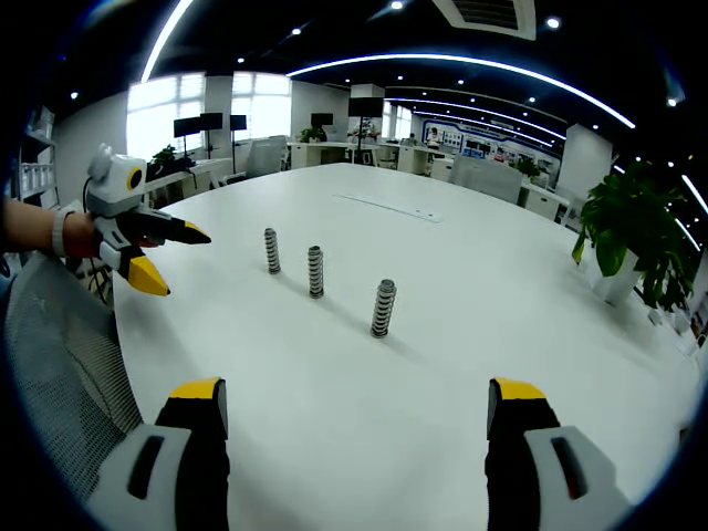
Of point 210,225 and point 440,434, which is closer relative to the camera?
point 440,434

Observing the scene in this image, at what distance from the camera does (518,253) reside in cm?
40.0

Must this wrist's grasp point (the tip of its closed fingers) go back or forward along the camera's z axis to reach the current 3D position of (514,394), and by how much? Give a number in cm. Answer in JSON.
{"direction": "back", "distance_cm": 5.8}

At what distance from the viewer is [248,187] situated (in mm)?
699

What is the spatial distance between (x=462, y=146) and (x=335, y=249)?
25.335 ft

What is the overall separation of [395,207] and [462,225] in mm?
170

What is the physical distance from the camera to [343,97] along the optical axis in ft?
16.751

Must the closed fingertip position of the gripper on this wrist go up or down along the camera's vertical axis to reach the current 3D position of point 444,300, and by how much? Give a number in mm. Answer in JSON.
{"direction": "up", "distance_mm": 29}

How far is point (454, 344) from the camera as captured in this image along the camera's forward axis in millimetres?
207

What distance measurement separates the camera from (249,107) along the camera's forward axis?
362.6cm

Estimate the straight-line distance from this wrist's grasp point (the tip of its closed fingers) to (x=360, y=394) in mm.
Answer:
49

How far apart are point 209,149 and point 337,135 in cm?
333.1

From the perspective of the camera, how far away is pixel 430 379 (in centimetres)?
17.4

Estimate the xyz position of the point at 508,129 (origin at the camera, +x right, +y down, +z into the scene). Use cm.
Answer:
(463.3, -442.6, 503.1)

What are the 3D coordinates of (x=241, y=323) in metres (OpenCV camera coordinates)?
(-0.119, 0.052, 0.212)

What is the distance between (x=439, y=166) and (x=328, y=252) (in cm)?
275.6

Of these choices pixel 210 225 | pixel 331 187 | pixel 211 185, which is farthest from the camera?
pixel 211 185

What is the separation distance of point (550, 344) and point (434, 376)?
0.557 ft

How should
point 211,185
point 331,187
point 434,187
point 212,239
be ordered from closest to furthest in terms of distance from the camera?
point 212,239, point 331,187, point 434,187, point 211,185

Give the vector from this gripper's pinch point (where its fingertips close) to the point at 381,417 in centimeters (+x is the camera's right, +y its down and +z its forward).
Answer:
(1.2, 4.4, 2.0)

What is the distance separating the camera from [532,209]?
200.6cm

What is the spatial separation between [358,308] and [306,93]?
6.185m

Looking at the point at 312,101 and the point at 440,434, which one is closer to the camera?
the point at 440,434

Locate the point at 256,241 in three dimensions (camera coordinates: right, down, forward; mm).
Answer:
(-173, -53, 362)

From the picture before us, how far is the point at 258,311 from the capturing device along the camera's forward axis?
229mm

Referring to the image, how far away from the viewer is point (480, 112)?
513.8 centimetres

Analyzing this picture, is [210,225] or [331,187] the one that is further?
[331,187]
